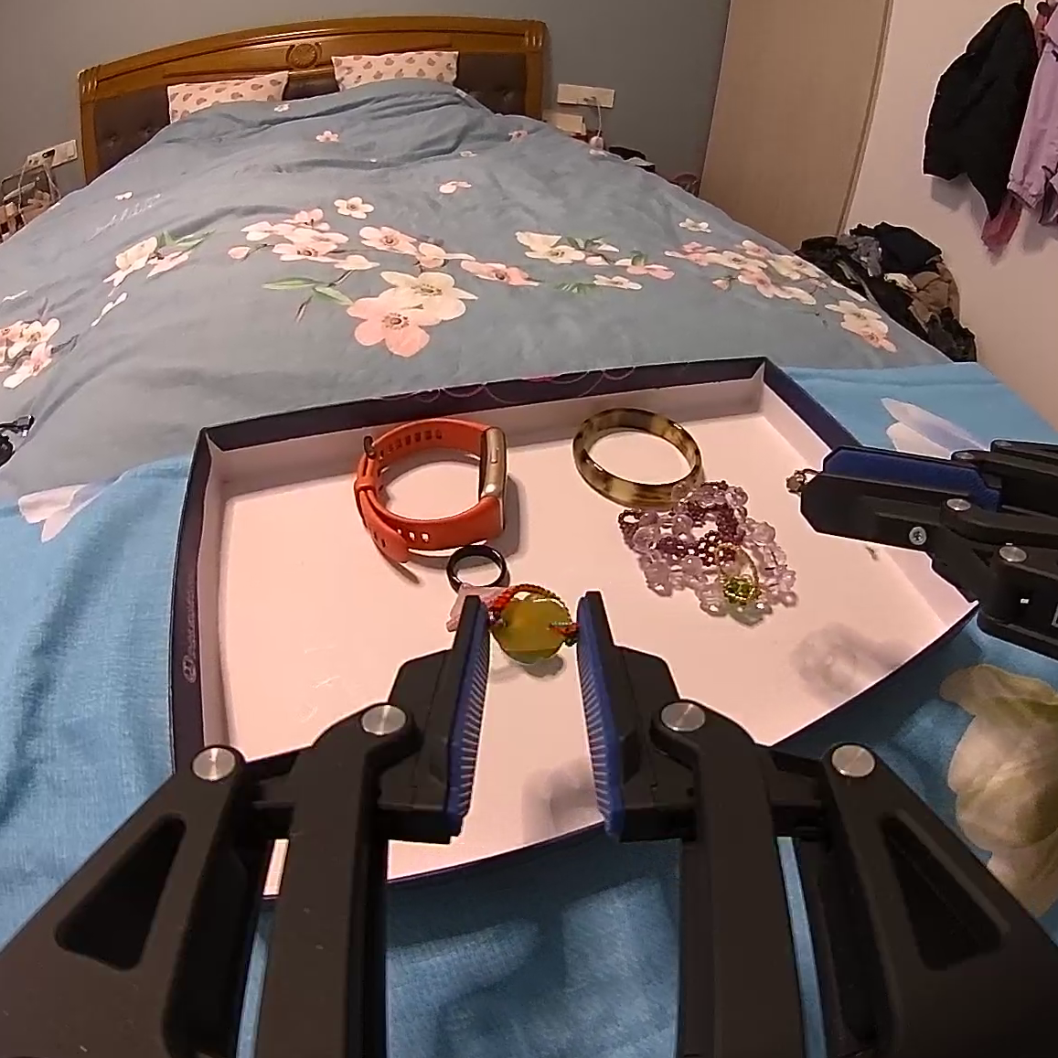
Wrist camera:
Can you tell how far the round yellow-green stone pendant near <530, 627> is from the camera? (Unit: inches) Leave out the unit.
Answer: 4.9
how wide the round yellow-green stone pendant near <530, 627> is? (Unit: inches) Leave out the unit.
Answer: 0.6
Camera distance of the orange watch near <398, 536>? (Unit: inches) Leave out the unit.
Answer: 7.9
To pick up the orange watch near <398, 536>, how wide is it across? (Unit: inches) Leave out the unit.
Answer: 2.3
